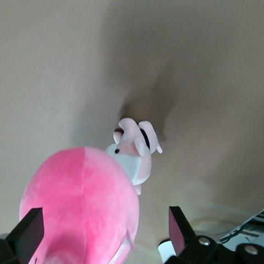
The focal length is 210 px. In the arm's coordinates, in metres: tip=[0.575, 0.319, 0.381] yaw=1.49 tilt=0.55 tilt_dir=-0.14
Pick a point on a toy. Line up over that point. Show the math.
Toy: at (81, 209)
Where the gripper would land: (118, 53)
Offset right in the image ≈ -0.022 m
Offset up in the image ≈ -0.012 m
Image right, in the arm's axes = (cos(yaw), sin(yaw)) = (cos(1.49), sin(1.49)) = (0.081, 0.997)
Image up, in the arm's axes = (-sin(yaw), cos(yaw)) = (-0.997, 0.081)
Move = offset right × image right + offset up × image up = -0.022 × (0.081, 0.997) + (-0.012) × (-0.997, 0.081) = (0.010, -0.023) m
Goal = tip + move = (0.575, 0.319) + (0.010, -0.023) = (0.585, 0.296) m
Distance to move = √(0.010² + (-0.023)²) = 0.025 m
Lined up to begin with (within 0.02 m)? 0.025 ≥ 0.02, so no
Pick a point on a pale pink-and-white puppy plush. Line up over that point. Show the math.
Pale pink-and-white puppy plush: at (135, 149)
Where the gripper would land: (118, 53)
Offset right in the image ≈ 0.038 m
Offset up in the image ≈ -0.163 m
Image right, in the arm's axes = (cos(yaw), sin(yaw)) = (cos(1.49), sin(1.49)) = (0.081, 0.997)
Image up, in the arm's axes = (-sin(yaw), cos(yaw)) = (-0.997, 0.081)
Move = offset right × image right + offset up × image up = 0.038 × (0.081, 0.997) + (-0.163) × (-0.997, 0.081) = (0.166, 0.025) m
Goal = tip + move = (0.575, 0.319) + (0.166, 0.025) = (0.741, 0.344) m
Distance to move = √(0.166² + 0.025²) = 0.168 m
Lined up to begin with (within 0.02 m)? 0.168 ≥ 0.02, so no
